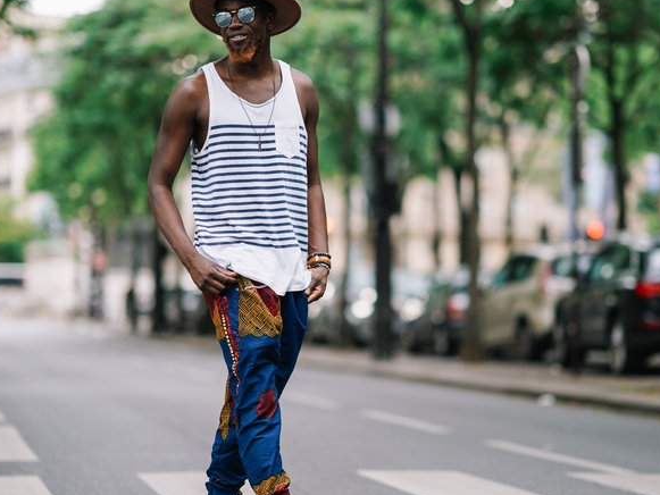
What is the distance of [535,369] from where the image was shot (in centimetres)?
2419

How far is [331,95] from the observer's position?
37030 mm

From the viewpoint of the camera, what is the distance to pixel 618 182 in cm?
2904

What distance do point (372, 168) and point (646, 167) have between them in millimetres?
34755

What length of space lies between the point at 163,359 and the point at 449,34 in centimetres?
843

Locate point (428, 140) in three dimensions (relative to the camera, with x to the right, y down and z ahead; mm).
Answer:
(2520, -2737, 42690)

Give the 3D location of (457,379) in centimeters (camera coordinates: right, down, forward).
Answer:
(161, 168, 2122)

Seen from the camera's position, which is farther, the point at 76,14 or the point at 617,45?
the point at 76,14

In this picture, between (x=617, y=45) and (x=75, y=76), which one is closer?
(x=617, y=45)

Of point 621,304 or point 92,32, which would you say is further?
point 92,32

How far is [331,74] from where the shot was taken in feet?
119

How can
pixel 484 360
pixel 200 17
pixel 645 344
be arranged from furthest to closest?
pixel 484 360 > pixel 645 344 > pixel 200 17

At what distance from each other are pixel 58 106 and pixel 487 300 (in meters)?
19.3

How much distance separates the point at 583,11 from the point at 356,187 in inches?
1966

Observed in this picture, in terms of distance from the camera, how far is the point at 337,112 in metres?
37.8

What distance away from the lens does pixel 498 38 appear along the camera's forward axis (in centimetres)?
2658

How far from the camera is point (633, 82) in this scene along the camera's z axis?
96.1ft

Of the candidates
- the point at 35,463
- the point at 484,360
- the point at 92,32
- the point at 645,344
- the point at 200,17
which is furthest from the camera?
the point at 92,32

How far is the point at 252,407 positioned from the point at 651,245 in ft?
52.0

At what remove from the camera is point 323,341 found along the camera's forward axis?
39.7 m

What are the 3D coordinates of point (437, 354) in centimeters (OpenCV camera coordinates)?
(203, 202, 3147)

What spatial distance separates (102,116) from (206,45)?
7223 millimetres

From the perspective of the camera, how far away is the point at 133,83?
39.0m
